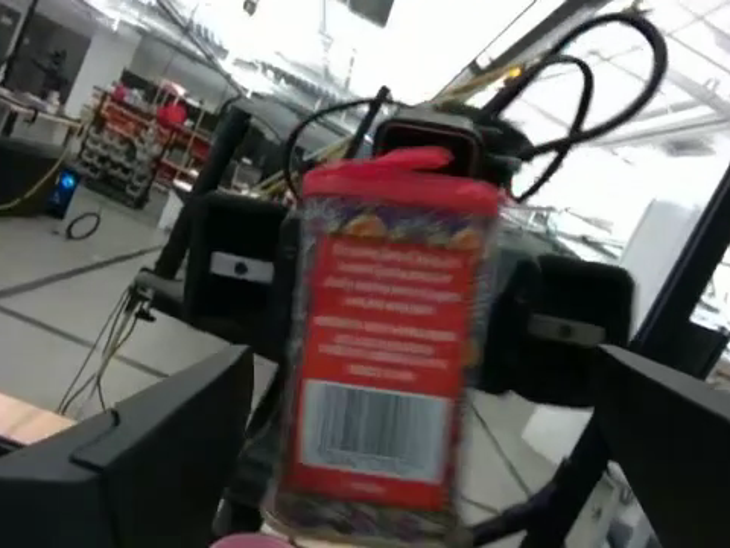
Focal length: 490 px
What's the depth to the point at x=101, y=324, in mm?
Around 2959 mm.
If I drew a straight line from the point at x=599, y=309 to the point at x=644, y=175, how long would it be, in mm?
Estimated: 4544 mm.
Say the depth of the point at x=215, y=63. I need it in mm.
4976 mm, roughly.
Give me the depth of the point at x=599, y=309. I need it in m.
The camera is 0.199 m from the point at x=599, y=309.
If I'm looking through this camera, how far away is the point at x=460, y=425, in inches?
Around 4.1 in.
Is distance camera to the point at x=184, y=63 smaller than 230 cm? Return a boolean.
false
